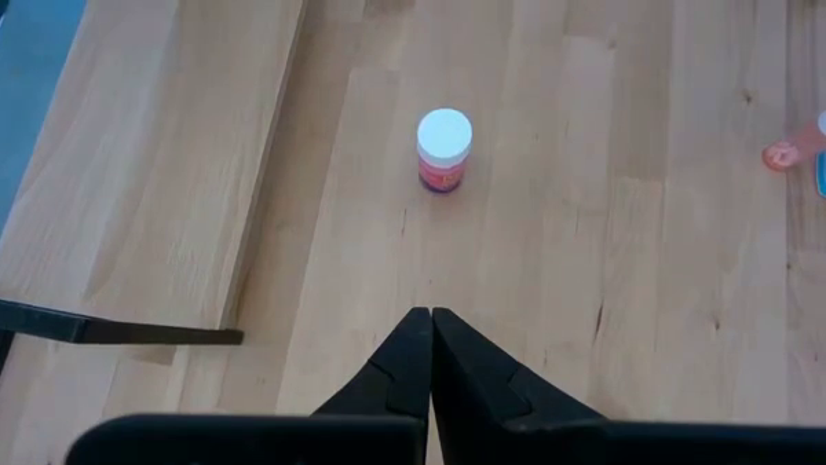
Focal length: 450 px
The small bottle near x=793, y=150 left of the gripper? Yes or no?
no

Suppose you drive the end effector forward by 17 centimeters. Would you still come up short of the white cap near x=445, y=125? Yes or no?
yes

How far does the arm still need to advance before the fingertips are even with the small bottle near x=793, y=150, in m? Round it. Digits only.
0.26

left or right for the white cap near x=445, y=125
right

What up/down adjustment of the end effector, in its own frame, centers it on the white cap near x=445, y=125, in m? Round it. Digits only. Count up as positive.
0.03

